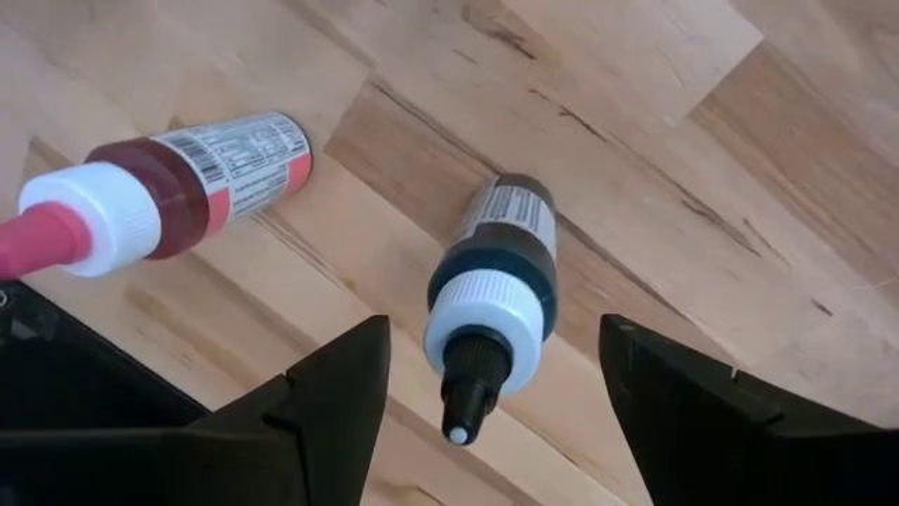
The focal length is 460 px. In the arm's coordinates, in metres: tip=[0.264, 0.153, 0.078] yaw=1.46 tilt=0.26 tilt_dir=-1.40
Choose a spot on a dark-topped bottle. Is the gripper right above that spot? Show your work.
Dark-topped bottle: pixel (495, 293)
Where the gripper would land: (501, 333)
Offset right in the image: about -0.002 m
Offset up in the image: about 0.012 m
Image right, in the arm's axes = (cos(yaw), sin(yaw)) = (cos(1.46), sin(1.46)) = (0.111, 0.994)
Image up, in the arm's axes = (-sin(yaw), cos(yaw)) = (-0.994, 0.111)
Move = offset right * image right + offset up * image up = -0.002 * (0.111, 0.994) + 0.012 * (-0.994, 0.111) = (-0.012, -0.001) m
Goal = tip + move = (0.264, 0.153) + (-0.012, -0.001) = (0.252, 0.152) m
Length of the move = sqrt((-0.012)^2 + (-0.001)^2) = 0.012 m
Lined up (within 0.02 m)? 0.012 < 0.02, so yes
